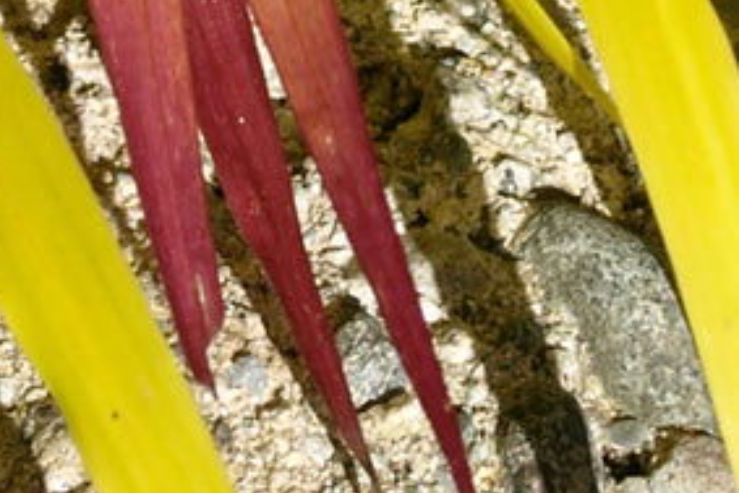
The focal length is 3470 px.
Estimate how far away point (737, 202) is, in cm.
31.4
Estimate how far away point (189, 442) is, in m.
0.315
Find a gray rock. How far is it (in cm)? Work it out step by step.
Pixel: (620, 314)
Endpoints: (544, 204), (711, 431)
Apparent size = √((711 - 544)² + (431 - 204)²) = 282 px
Real size ≈ 3.2 cm
Distance from the camera = focal length · real size / apparent size = 3470 · 3.2 / 282 = 39.4 cm
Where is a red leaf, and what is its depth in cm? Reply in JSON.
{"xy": [246, 123], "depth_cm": 33.4}
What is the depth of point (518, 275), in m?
0.395
